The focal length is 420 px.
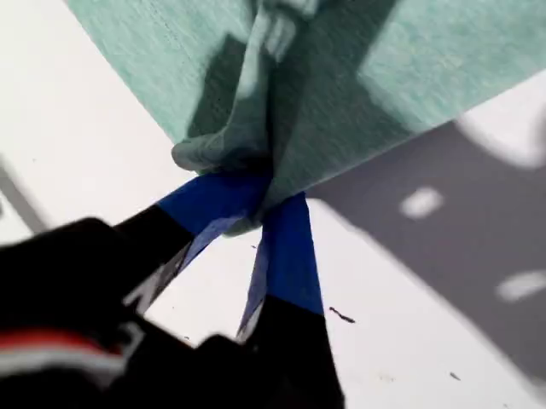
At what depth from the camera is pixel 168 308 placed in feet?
0.890

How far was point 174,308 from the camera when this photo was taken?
0.266 metres
